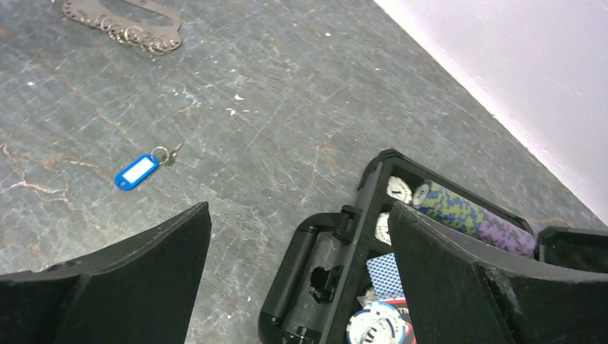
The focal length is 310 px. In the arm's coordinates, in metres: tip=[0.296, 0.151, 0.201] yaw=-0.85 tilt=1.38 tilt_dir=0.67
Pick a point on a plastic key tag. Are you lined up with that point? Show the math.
Plastic key tag: at (132, 175)
Where the gripper would land, going straight down: (251, 273)
Gap right in the picture ≈ -0.132 m
Gap up in the picture ≈ 0.091 m
Picture right, in the arm's axes = (cos(yaw), sin(yaw)) = (cos(-0.85), sin(-0.85)) = (0.660, -0.751)
Picture up, in the arm's axes = (-sin(yaw), cos(yaw)) = (0.751, 0.660)
Move = gap right * picture right + gap up * picture up = -0.132 * (0.660, -0.751) + 0.091 * (0.751, 0.660) = (-0.019, 0.159) m
Target = tip + move = (0.296, 0.151) + (-0.019, 0.159) = (0.277, 0.310) m
Length of the move = sqrt((-0.019)^2 + 0.159^2) = 0.160 m
Lined up (within 0.02 m)? 0.160 >= 0.02, so no
